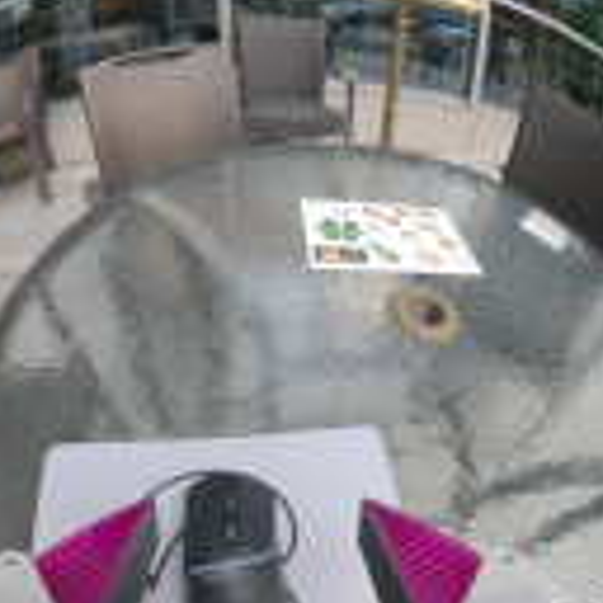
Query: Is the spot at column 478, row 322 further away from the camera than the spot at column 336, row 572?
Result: Yes
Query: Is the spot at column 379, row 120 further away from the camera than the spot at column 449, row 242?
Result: Yes
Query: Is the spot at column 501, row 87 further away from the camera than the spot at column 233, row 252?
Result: Yes
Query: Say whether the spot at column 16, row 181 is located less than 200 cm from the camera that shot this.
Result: No
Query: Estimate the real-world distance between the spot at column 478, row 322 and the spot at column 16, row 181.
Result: 311.2 cm
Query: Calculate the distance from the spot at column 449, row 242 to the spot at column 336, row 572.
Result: 42.6 cm
